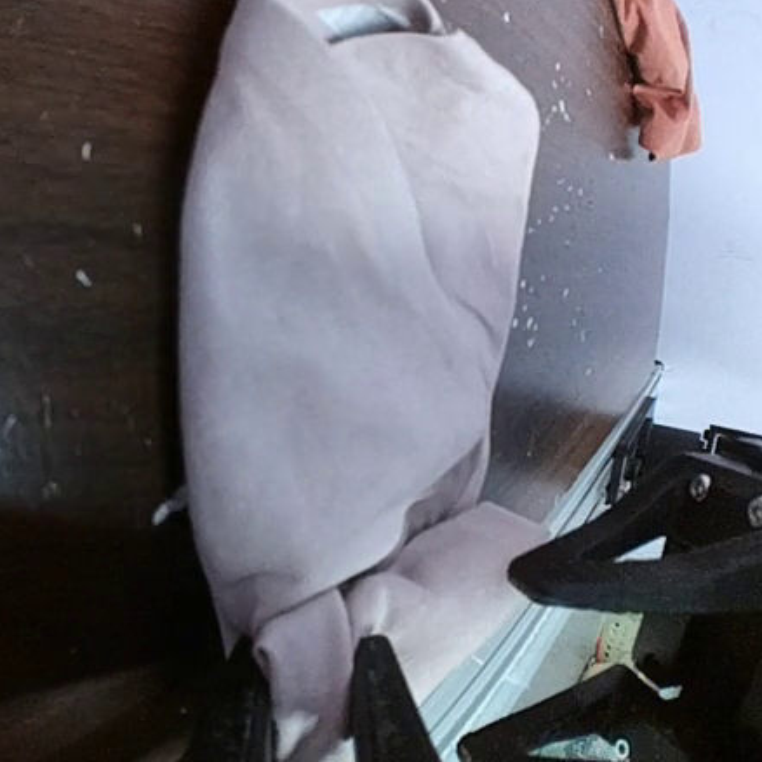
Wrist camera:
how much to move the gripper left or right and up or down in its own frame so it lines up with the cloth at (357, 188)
It's 6 millimetres to the right and 74 millimetres up in the gripper's frame.
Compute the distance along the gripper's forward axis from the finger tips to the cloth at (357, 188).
The cloth at (357, 188): 25 millimetres.
